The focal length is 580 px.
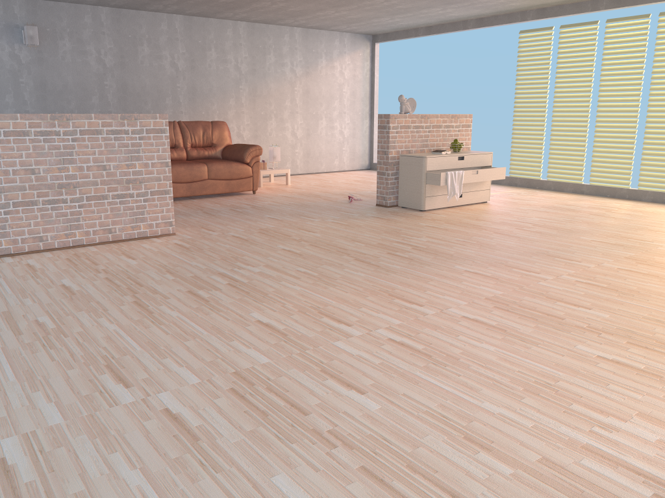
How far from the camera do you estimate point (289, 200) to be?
7.25 metres

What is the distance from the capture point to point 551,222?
19.0 ft

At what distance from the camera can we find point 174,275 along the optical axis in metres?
3.85

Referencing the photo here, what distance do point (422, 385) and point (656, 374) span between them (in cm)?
100

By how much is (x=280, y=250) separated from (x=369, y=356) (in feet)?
7.00

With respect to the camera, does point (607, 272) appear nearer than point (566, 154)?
Yes

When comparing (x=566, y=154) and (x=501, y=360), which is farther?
(x=566, y=154)

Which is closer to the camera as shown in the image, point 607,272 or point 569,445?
point 569,445

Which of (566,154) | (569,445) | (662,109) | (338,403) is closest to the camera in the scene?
(569,445)

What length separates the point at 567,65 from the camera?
775cm

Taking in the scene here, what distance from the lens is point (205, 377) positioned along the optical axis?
237 centimetres

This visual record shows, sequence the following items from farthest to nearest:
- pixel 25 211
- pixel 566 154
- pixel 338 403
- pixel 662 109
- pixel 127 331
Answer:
1. pixel 566 154
2. pixel 662 109
3. pixel 25 211
4. pixel 127 331
5. pixel 338 403

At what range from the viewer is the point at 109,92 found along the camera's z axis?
8.04 metres

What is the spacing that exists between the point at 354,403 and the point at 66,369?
1.25 m

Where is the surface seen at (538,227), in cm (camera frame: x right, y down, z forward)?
(197, -20, 549)

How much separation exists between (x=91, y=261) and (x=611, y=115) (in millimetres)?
6448

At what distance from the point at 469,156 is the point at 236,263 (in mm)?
3586

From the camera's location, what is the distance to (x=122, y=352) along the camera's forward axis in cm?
262

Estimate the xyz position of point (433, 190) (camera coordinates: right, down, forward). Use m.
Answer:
(1.12, -0.65, 6.40)

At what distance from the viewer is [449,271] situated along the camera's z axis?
13.0 feet

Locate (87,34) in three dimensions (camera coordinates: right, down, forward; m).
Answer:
(-3.29, -2.88, 7.74)

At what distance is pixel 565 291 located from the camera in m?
3.52

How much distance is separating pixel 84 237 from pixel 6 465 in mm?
3171
